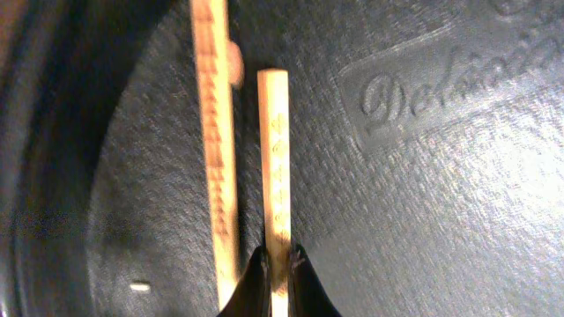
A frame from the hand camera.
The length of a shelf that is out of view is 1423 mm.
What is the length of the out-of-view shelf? 1423 mm
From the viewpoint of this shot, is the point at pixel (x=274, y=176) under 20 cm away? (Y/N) Y.
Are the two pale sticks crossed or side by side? Side by side
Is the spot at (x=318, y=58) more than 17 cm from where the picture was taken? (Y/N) N.
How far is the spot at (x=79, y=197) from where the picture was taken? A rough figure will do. 9 cm.
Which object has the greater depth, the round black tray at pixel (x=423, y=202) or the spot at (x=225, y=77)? The round black tray at pixel (x=423, y=202).
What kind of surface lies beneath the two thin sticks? They are over a dark, shiny surface with a curved raised rim and embossed lettering.
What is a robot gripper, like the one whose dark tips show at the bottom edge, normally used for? It is used for grasping and moving objects.
